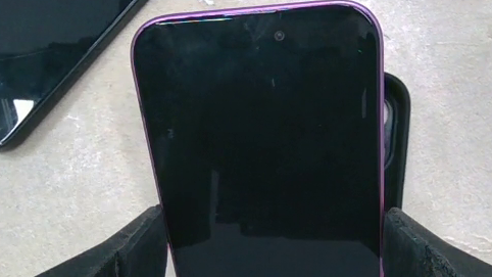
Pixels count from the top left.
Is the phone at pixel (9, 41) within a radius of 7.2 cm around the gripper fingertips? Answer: No
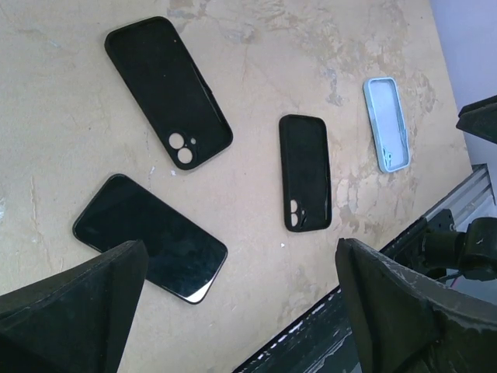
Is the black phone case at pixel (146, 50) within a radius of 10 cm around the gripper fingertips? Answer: No
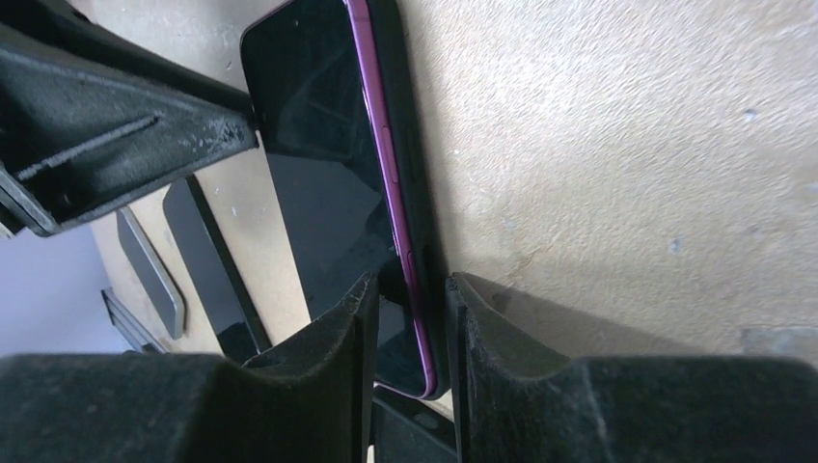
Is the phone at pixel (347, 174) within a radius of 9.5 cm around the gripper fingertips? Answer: Yes
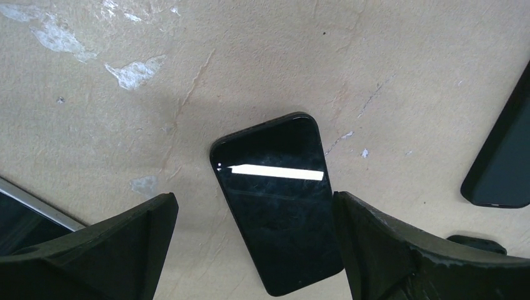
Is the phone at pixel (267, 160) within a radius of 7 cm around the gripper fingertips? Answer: Yes
